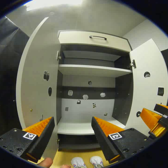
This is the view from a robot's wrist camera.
For the open shoe cabinet at (87, 93) and the spot at (83, 66), which is farther from the camera? the open shoe cabinet at (87, 93)
Please tell me the depth of the spot at (90, 119) as seen from the camera. Roughly is fine. 23 inches
How far apart are the open shoe cabinet at (87, 93) and the spot at (83, 66) in real space, point to point? Roughly is fine. 12 inches
What's the distance to the spot at (96, 32) from the camera position? Roughly is fine. 16 inches
Guess how far the spot at (129, 103) is from the lens. Roughly is fine. 16 inches
